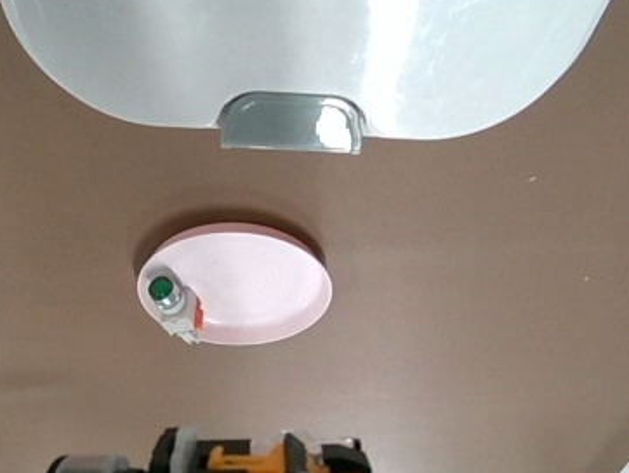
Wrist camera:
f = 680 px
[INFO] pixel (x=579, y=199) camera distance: 58 cm
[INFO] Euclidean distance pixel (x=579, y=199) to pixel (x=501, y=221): 6 cm
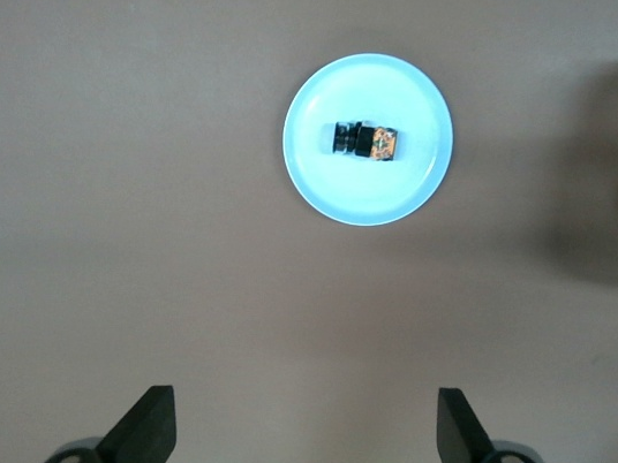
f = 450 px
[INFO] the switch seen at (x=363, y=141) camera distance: 48 cm
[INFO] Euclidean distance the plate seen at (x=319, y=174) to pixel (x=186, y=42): 20 cm
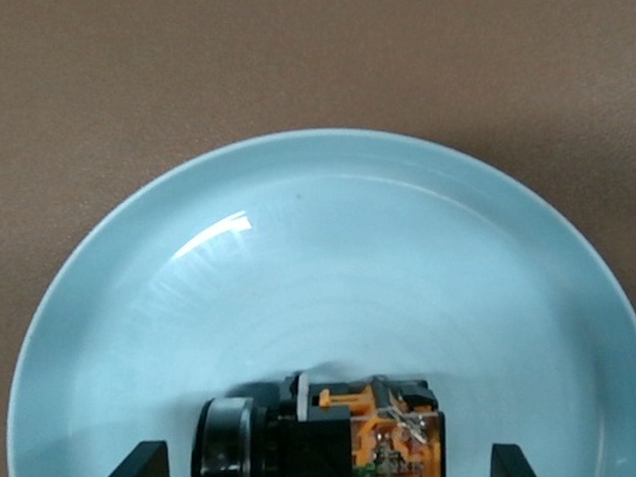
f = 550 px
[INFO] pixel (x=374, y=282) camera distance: 16 cm
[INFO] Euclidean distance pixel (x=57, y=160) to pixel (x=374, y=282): 10 cm
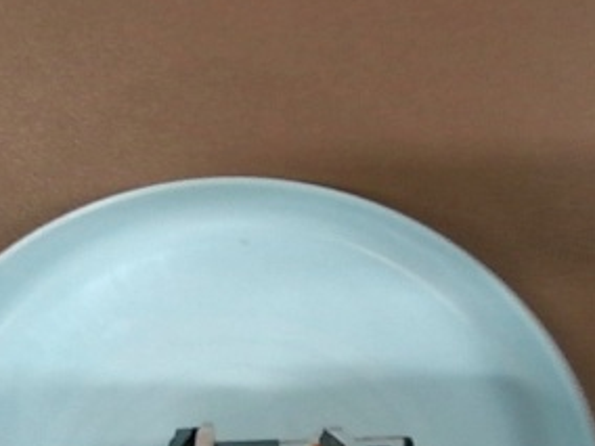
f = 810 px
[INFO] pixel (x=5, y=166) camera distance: 21 cm
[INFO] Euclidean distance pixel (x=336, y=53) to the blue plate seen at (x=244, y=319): 7 cm
